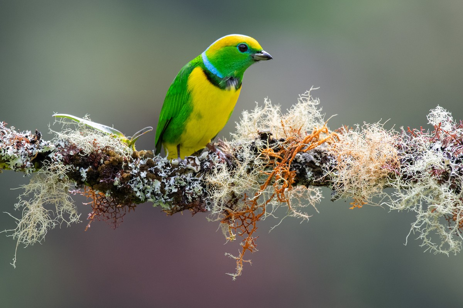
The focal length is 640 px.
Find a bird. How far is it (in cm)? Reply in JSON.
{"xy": [205, 95], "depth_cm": 44.2}
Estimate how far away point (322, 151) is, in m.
0.385
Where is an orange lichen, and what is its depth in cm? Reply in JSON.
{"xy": [274, 180], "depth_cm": 38.6}
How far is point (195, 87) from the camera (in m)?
0.445
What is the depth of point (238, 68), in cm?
44.6
